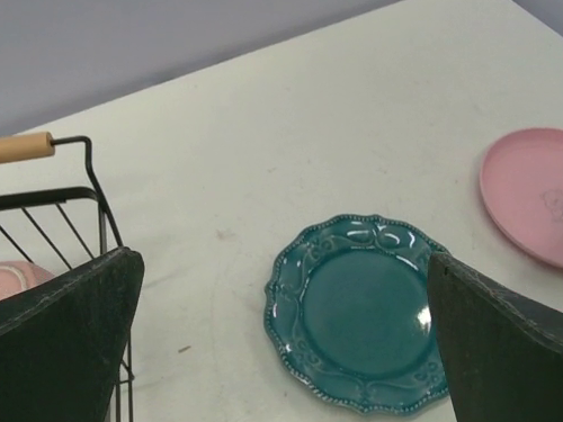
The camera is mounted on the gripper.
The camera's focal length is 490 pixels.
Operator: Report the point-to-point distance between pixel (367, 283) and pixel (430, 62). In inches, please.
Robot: ~14.9 inches.
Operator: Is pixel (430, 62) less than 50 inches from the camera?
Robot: Yes.
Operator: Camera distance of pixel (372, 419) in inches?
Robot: ~16.9 inches.
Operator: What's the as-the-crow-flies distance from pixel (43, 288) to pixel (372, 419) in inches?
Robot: ~15.1 inches.
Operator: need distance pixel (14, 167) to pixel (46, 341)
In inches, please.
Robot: ~22.0 inches.
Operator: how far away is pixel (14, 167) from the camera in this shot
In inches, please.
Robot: ~22.9 inches.
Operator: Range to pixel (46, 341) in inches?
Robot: ~3.8 inches.
